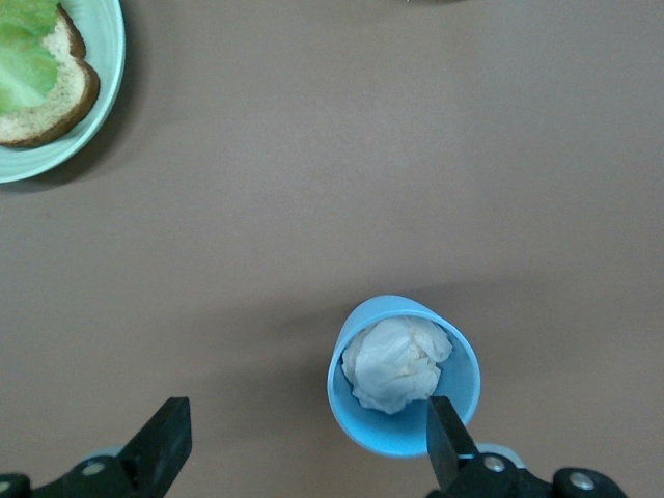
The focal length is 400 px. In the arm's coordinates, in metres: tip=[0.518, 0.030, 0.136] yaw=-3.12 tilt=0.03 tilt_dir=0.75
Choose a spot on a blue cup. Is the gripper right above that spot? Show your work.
Blue cup: at (397, 435)
Spot straight below the gripper: (325, 315)
Error right in the image ≈ 0.043 m
Error up in the image ≈ -0.049 m
Image right, in the arm's axes = (cos(yaw), sin(yaw)) = (cos(-3.12), sin(-3.12)) = (-1.000, -0.022)
Image up, in the arm's axes = (-sin(yaw), cos(yaw)) = (0.022, -1.000)
Move = error right * image right + error up * image up = 0.043 * (-1.000, -0.022) + (-0.049) * (0.022, -1.000) = (-0.044, 0.048) m
New position = tip + move = (0.518, 0.030) + (-0.044, 0.048) = (0.474, 0.078) m
Distance to move = sqrt((-0.044)^2 + 0.048^2) = 0.065 m
Lined up (within 0.02 m)? 0.065 >= 0.02, so no
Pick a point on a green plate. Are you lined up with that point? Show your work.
Green plate: at (98, 18)
Spot straight below the gripper: (325, 315)
Error right in the image ≈ -0.155 m
Error up in the image ≈ 0.219 m
Image right, in the arm's axes = (cos(yaw), sin(yaw)) = (cos(-3.12), sin(-3.12)) = (-1.000, -0.022)
Image up, in the arm's axes = (-sin(yaw), cos(yaw)) = (0.022, -1.000)
Move = error right * image right + error up * image up = -0.155 * (-1.000, -0.022) + 0.219 * (0.022, -1.000) = (0.160, -0.216) m
New position = tip + move = (0.518, 0.030) + (0.160, -0.216) = (0.678, -0.186) m
Distance to move = sqrt(0.160^2 + (-0.216)^2) = 0.269 m
Lined up (within 0.02 m)? 0.269 >= 0.02, so no
